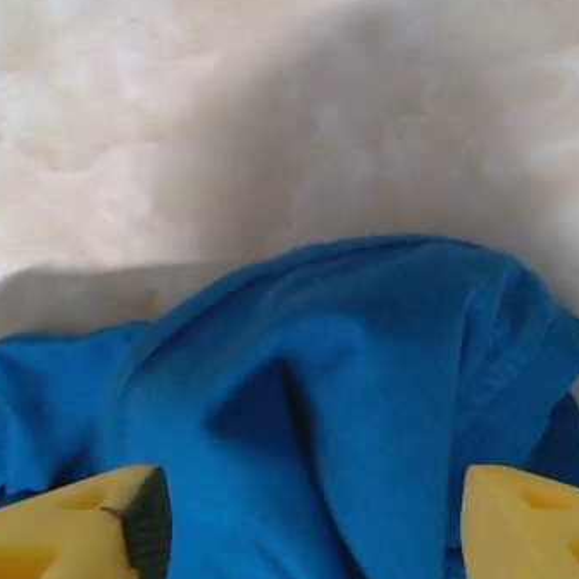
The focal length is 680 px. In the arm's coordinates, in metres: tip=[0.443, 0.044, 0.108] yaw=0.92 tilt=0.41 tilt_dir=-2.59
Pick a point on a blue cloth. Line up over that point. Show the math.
Blue cloth: pixel (316, 400)
Going straight down, the gripper lands at: (380, 390)
Error right in the image ≈ -0.013 m
Error up in the image ≈ -0.005 m
Image right, in the arm's axes = (cos(yaw), sin(yaw)) = (cos(0.92), sin(0.92)) = (0.606, 0.796)
Image up, in the arm's axes = (-sin(yaw), cos(yaw)) = (-0.796, 0.606)
Move = error right × image right + error up × image up = -0.013 × (0.606, 0.796) + (-0.005) × (-0.796, 0.606) = (-0.004, -0.013) m
Goal = tip + move = (0.443, 0.044) + (-0.004, -0.013) = (0.439, 0.031) m
Length of the move = √((-0.004)² + (-0.013)²) = 0.014 m
Lined up before moving (within 0.02 m)? 0.014 < 0.02, so yes
